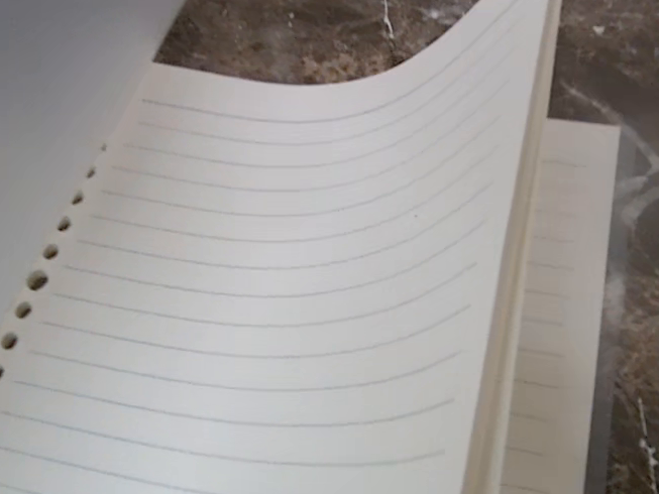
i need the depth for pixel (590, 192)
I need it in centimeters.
20.6 cm
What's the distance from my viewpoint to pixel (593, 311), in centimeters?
18.7 cm
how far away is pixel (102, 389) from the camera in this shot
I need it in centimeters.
20.3 cm
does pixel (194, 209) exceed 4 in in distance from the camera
yes
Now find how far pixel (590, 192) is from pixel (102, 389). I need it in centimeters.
15.7 cm
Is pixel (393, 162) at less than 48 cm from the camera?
yes
